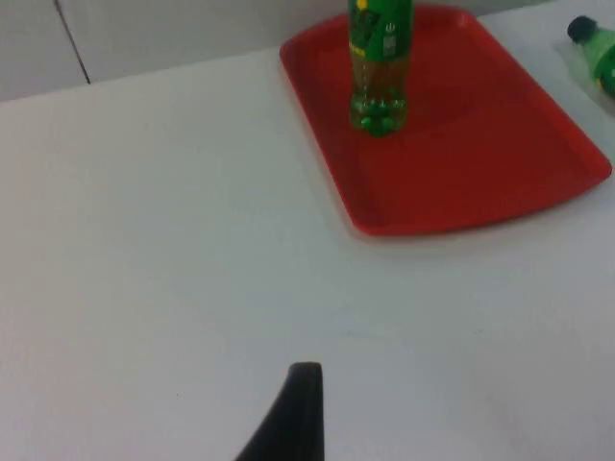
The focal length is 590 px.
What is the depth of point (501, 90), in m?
0.668
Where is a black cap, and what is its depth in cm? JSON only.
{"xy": [583, 26], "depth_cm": 68.1}
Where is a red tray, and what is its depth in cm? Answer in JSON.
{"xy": [485, 153], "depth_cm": 60.0}
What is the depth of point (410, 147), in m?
0.614
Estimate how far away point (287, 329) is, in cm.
47.2
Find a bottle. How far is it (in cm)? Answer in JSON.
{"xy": [381, 23], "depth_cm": 52.4}
